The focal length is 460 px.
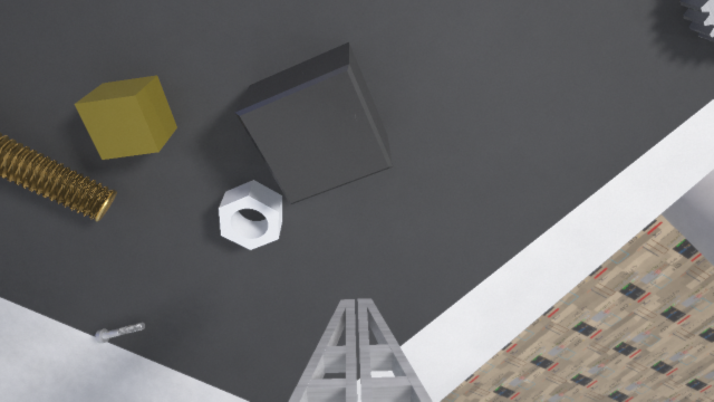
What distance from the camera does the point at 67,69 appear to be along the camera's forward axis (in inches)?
6.96

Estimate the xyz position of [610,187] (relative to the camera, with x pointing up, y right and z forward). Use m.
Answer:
(0.006, 0.118, 0.212)

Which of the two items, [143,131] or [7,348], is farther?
[7,348]

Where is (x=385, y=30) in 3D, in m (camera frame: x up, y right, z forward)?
(0.064, 0.011, 0.171)

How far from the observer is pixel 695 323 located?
165.9 cm

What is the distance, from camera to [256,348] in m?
0.268

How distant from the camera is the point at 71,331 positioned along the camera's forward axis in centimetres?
25.8

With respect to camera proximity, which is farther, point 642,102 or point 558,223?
point 558,223

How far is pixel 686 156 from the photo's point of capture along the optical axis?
0.204m

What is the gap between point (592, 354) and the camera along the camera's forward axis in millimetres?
1745

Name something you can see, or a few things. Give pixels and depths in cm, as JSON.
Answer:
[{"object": "nut", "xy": [245, 227], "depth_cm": 21.2}, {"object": "block", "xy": [127, 117], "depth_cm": 16.4}, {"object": "bolt", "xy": [108, 334], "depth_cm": 25.1}]

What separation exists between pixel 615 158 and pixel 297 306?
173 millimetres

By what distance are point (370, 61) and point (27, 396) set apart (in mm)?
302

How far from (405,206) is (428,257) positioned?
34 mm

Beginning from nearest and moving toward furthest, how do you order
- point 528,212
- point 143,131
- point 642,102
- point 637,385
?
1. point 143,131
2. point 642,102
3. point 528,212
4. point 637,385

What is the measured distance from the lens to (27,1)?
0.163 meters

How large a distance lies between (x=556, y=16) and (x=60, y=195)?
206 millimetres

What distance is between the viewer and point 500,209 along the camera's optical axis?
0.710 feet
